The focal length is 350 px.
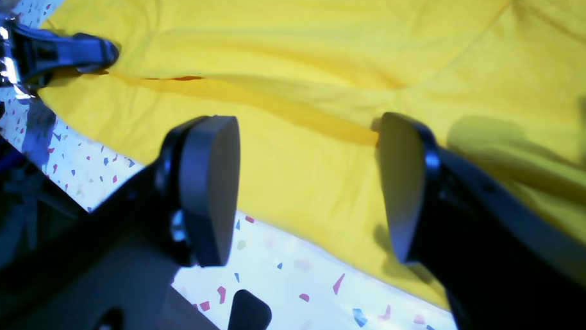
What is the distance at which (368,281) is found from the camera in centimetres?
21.4

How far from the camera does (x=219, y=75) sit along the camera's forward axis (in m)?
0.277

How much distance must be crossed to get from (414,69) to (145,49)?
26.4 cm

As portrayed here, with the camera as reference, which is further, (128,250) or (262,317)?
(262,317)

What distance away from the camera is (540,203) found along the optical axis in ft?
0.530

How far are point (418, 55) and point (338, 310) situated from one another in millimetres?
163

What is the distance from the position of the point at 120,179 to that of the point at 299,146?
21.6 centimetres

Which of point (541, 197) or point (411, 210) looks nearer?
point (411, 210)

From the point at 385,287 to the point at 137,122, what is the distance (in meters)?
0.270

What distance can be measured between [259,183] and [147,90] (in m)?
0.164

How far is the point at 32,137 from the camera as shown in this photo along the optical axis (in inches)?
19.18

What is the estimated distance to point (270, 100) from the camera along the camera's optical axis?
0.256 metres

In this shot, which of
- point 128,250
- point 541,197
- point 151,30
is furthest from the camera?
point 151,30

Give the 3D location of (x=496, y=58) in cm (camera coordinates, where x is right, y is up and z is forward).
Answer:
(10.4, 5.4, 17.3)

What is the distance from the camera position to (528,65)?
164mm

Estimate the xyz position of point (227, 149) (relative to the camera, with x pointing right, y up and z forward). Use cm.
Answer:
(-1.8, 0.4, 9.8)

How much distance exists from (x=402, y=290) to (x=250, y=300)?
11.4 centimetres

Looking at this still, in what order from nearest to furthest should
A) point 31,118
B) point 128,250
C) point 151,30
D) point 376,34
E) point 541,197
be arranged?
point 128,250 → point 541,197 → point 376,34 → point 151,30 → point 31,118

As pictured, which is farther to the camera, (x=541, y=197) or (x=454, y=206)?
(x=541, y=197)

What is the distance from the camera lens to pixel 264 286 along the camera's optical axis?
257 millimetres

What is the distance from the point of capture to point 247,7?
28.1cm

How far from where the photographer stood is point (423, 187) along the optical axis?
0.080m

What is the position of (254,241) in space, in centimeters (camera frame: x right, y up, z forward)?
(-2.8, -5.6, 26.7)
